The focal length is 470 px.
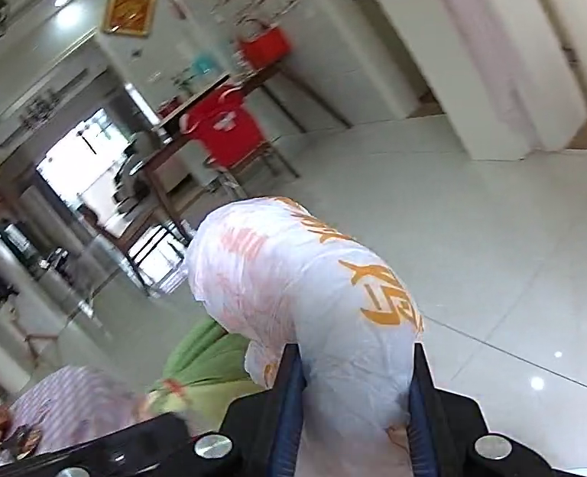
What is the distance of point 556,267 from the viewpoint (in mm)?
1140

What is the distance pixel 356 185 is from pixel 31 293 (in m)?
3.42

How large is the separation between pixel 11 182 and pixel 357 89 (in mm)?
4229

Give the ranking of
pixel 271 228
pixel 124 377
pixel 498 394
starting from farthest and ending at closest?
1. pixel 124 377
2. pixel 498 394
3. pixel 271 228

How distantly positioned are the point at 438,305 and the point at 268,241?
4.267 feet

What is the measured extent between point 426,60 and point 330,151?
5.265 feet

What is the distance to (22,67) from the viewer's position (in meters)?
3.93

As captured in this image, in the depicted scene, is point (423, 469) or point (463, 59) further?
point (463, 59)

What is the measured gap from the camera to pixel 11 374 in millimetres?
3658

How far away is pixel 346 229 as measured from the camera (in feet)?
7.03

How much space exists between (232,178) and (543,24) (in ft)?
7.16

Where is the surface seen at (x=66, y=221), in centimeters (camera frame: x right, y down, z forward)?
(-268.2, -20.3, 511.7)

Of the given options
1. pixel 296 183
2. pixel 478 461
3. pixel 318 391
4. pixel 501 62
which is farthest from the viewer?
pixel 296 183

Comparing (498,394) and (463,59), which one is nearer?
(498,394)

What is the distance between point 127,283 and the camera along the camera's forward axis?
3.99 meters

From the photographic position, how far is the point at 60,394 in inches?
18.61

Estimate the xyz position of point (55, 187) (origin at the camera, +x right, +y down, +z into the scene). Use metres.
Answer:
(-2.812, -0.589, 5.030)

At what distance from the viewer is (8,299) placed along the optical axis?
12.877 ft

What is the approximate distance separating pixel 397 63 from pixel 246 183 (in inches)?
60.30

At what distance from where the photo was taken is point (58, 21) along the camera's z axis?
3.98 m

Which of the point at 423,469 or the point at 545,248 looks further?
the point at 545,248

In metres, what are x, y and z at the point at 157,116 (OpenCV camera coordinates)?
(-1.397, -1.217, 4.534)

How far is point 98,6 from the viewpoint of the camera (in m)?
4.10
